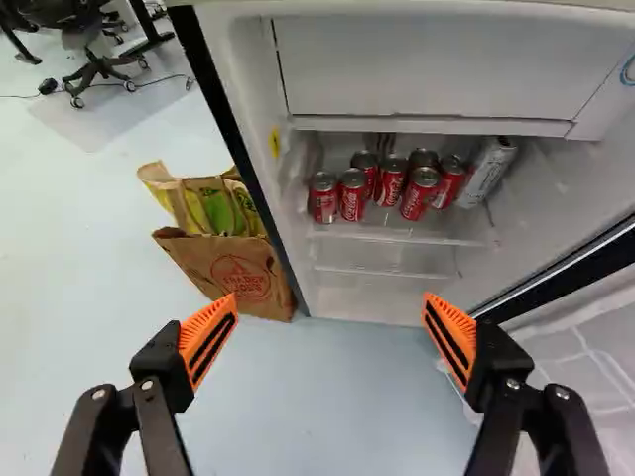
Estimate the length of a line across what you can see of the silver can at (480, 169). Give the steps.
Physical size ≈ 5.8 cm
Edges: (471, 163), (497, 181)
Size in pixels = √((497 − 471)² + (181 − 163)²) = 32 px
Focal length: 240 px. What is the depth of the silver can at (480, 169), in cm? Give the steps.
Depth = focal length × physical size / size in pixels = 240 × 5.8 / 32 = 43.5 cm
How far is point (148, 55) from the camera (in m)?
2.151
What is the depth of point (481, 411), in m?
0.114
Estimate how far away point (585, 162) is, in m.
0.295
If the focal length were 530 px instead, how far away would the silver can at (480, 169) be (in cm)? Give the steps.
Depth = focal length × physical size / size in pixels = 530 × 5.8 / 32 = 96.1 cm
